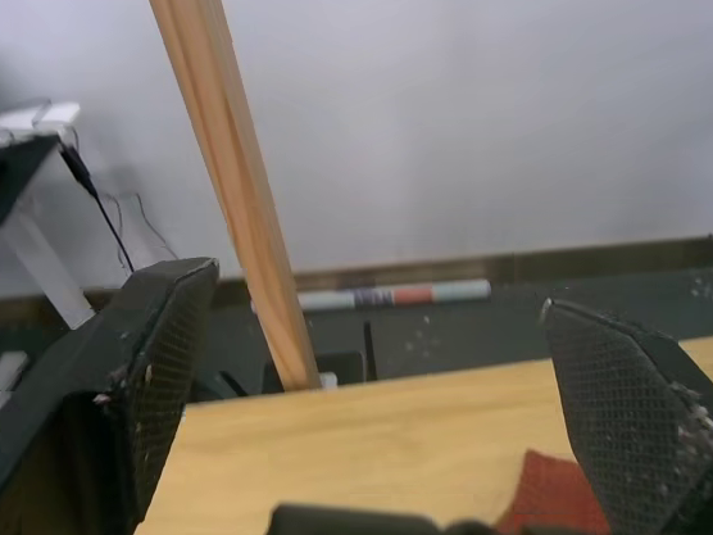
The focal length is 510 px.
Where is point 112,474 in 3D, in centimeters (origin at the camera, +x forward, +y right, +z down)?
(6.9, -3.4, 2.9)

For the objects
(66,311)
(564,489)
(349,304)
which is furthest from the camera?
(349,304)

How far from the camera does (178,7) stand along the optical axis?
225mm

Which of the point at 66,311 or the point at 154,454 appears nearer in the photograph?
the point at 154,454

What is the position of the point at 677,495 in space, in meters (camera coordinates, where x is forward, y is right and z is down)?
(0.067, 0.043, 0.031)

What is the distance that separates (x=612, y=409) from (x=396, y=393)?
28.8cm

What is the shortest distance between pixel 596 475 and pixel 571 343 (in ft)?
0.077

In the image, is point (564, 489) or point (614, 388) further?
point (564, 489)

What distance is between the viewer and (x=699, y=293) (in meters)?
1.124

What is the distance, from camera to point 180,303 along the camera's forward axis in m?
0.079

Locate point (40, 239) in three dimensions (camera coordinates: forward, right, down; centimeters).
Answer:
(85.1, -54.3, -4.8)

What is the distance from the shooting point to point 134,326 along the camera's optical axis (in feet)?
0.225

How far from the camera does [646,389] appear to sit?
0.240 feet

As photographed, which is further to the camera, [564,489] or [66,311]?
[66,311]

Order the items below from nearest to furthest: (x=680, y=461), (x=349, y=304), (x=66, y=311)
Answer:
(x=680, y=461), (x=66, y=311), (x=349, y=304)

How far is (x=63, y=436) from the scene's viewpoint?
0.217 feet

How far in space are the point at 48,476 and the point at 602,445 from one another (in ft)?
0.272

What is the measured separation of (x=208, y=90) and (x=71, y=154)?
2.594 feet

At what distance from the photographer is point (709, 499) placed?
64mm

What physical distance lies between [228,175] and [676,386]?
0.840 ft

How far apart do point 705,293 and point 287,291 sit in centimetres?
112.6

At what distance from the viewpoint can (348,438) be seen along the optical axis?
0.343 meters

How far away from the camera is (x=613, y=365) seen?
8.1 centimetres
